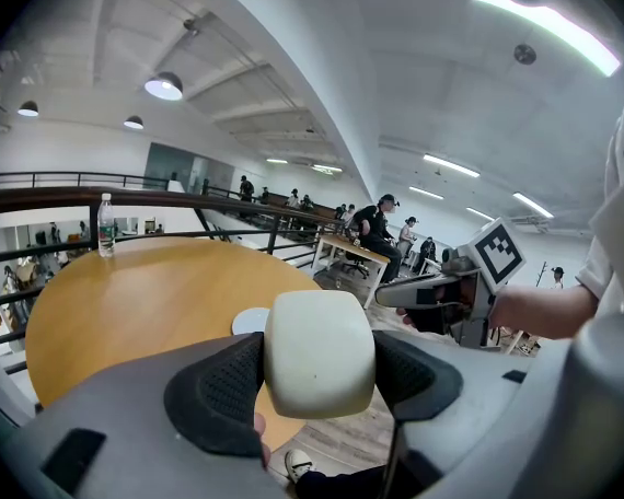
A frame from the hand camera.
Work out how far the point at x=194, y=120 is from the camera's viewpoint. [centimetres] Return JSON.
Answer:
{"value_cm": 438.4}
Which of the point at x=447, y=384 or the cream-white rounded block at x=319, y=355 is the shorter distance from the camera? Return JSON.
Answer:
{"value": "point at x=447, y=384"}
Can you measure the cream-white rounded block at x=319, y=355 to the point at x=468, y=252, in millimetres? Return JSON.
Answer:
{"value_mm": 249}
